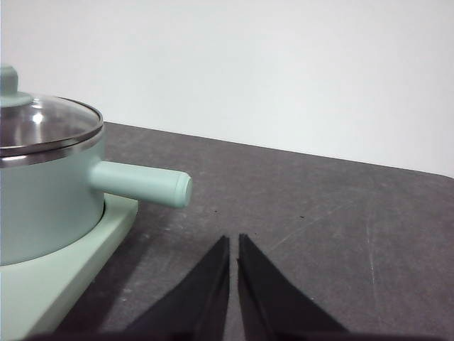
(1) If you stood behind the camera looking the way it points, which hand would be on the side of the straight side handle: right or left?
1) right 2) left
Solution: 2) left
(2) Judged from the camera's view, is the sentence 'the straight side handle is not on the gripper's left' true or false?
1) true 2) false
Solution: 2) false
